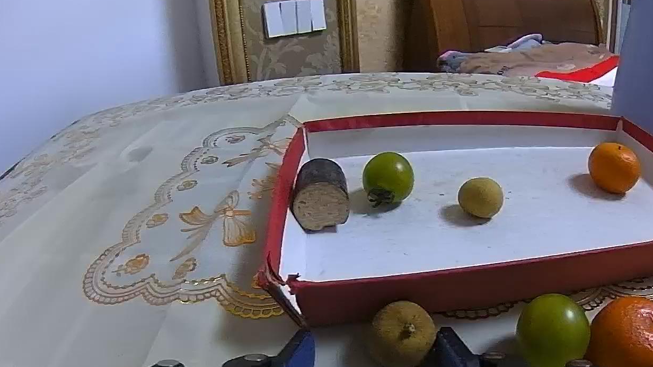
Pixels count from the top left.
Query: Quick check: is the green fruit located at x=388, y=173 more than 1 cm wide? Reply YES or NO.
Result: YES
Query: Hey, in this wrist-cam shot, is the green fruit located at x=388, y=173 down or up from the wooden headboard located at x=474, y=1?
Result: down
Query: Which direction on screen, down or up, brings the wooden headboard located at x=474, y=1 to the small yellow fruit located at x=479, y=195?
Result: down
